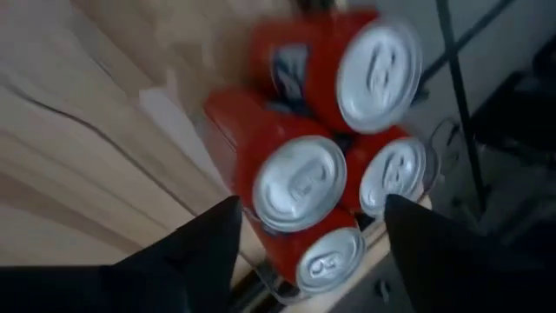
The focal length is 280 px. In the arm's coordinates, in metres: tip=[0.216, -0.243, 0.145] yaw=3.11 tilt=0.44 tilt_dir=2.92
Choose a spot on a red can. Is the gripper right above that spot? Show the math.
Red can: pixel (284, 164)
Where the gripper would land: (276, 172)
Gap right in the image ≈ 0.005 m
Gap up in the image ≈ 0.002 m
Image right, in the arm's axes = (cos(yaw), sin(yaw)) = (cos(3.11), sin(3.11)) = (-1.000, 0.032)
Image up, in the arm's axes = (-sin(yaw), cos(yaw)) = (-0.032, -1.000)
Move = gap right × image right + gap up × image up = 0.005 × (-1.000, 0.032) + 0.002 × (-0.032, -1.000) = (-0.005, -0.002) m
New position = tip + move = (0.216, -0.243) + (-0.005, -0.002) = (0.211, -0.245) m
Distance to move = √((-0.005)² + (-0.002)²) = 0.005 m
Lined up (within 0.02 m)? 0.005 < 0.02, so yes
